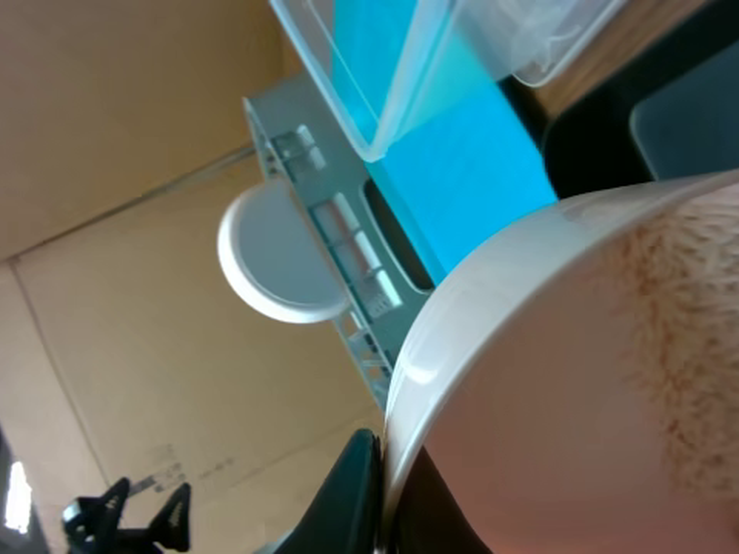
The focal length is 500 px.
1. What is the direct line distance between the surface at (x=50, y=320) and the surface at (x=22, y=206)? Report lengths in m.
0.337 m
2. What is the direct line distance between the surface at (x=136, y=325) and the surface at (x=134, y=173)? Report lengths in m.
0.361 m
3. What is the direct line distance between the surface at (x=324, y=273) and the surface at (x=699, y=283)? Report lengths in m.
0.481 m
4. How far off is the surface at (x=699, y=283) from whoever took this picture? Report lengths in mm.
126 mm
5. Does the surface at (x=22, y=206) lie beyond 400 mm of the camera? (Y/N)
Y
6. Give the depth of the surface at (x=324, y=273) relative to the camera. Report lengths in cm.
58.7 cm
